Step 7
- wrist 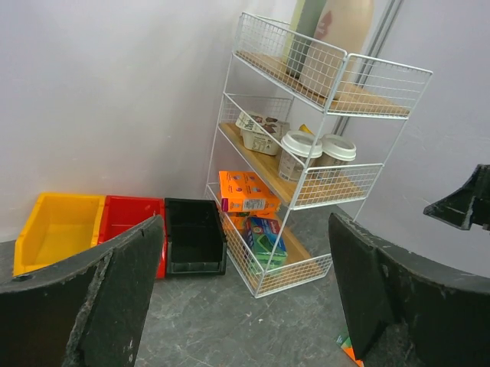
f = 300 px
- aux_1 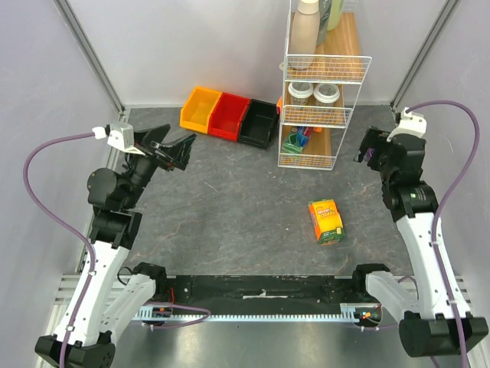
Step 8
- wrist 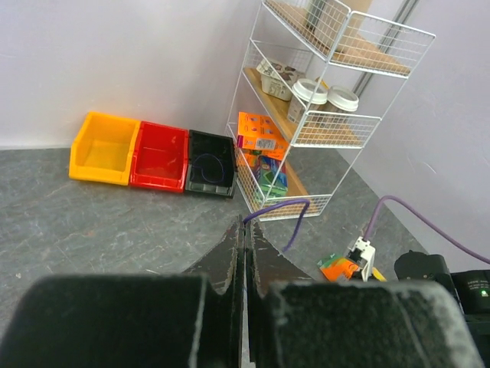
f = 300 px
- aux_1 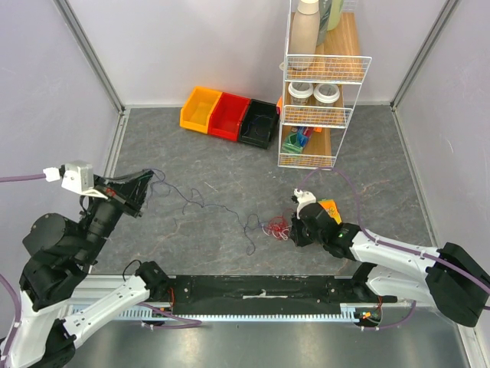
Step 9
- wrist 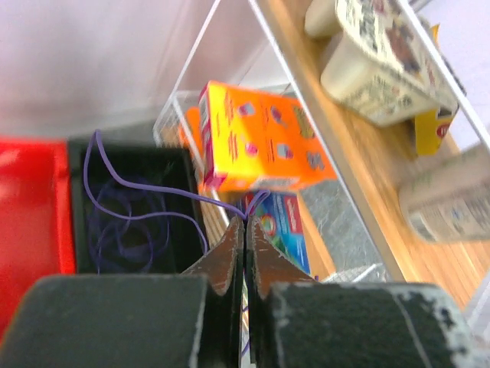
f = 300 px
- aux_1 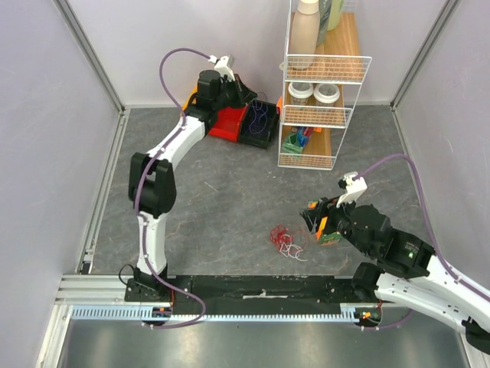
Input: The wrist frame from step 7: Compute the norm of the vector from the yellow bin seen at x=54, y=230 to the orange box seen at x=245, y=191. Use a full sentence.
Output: The vector from the yellow bin seen at x=54, y=230 to the orange box seen at x=245, y=191 has a length of 41.0 cm.
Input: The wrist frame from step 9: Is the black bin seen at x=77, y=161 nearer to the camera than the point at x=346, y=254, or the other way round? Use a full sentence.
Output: Looking at the point at x=346, y=254 and the black bin seen at x=77, y=161, the camera sits closer to the black bin seen at x=77, y=161.
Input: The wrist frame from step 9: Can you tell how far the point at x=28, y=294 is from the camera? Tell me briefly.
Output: The depth of the point at x=28, y=294 is 3.3 cm.
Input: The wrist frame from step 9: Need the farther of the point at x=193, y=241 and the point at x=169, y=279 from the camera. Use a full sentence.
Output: Of the point at x=193, y=241 and the point at x=169, y=279, the more remote from the camera is the point at x=193, y=241.
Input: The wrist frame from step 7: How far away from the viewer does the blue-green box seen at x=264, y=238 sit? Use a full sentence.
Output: The camera sees the blue-green box seen at x=264, y=238 at a depth of 65.6 cm.
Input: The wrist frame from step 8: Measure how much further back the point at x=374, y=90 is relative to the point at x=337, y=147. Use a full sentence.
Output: Along the optical axis, the point at x=374, y=90 lies beyond the point at x=337, y=147 by 37.1 cm.
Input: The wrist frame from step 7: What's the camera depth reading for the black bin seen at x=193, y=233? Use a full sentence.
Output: The black bin seen at x=193, y=233 sits 71.1 cm from the camera.
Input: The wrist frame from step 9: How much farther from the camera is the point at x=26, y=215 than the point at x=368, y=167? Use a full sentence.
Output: The camera's distance to the point at x=26, y=215 is greater than its distance to the point at x=368, y=167 by 9.4 cm.
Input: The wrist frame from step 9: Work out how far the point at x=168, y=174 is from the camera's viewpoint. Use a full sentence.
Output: The image puts the point at x=168, y=174 at a depth of 36.2 cm.
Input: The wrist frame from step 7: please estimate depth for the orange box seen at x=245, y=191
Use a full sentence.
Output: The orange box seen at x=245, y=191 lies at roughly 67.9 cm from the camera.
